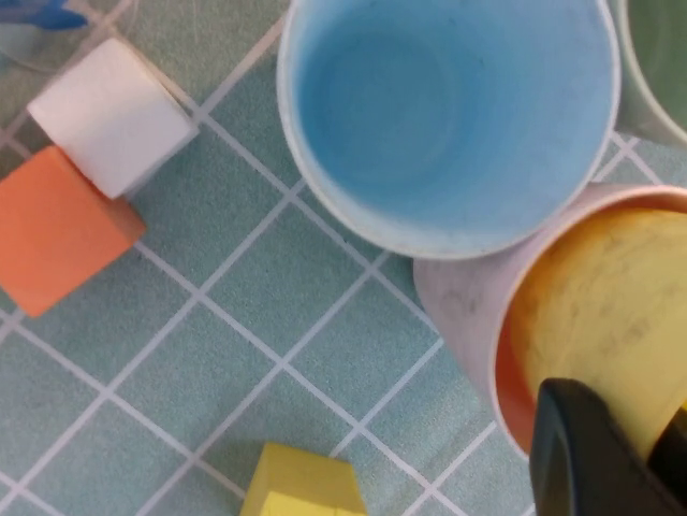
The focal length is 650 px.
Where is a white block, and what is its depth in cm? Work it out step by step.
Position in the image: (113, 113)
Opposite edges: (70, 156), (157, 80)
Size in pixels = √((157 − 70)² + (156 − 80)²) = 116 px
Real size ≈ 3.3 cm
Distance = focal length × real size ÷ size in pixels = 650 × 3.3 ÷ 116 = 18.5 cm
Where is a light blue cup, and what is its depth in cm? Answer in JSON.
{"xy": [446, 119], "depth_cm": 22.2}
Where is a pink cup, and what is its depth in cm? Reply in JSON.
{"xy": [462, 296], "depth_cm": 16.8}
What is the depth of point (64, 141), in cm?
18.8
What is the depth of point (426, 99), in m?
0.23
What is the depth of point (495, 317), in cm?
14.3
